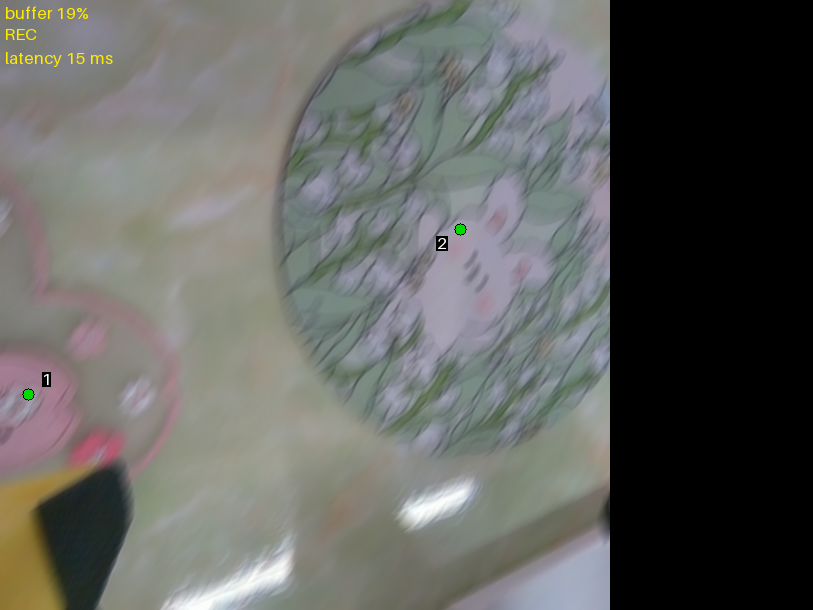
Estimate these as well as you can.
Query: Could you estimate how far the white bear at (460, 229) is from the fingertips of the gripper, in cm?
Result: 12.5 centimeters
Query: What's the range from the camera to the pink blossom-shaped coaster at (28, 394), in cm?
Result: 14.5 centimeters
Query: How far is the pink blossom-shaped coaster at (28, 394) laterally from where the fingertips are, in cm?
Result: 9.9 centimeters to the left
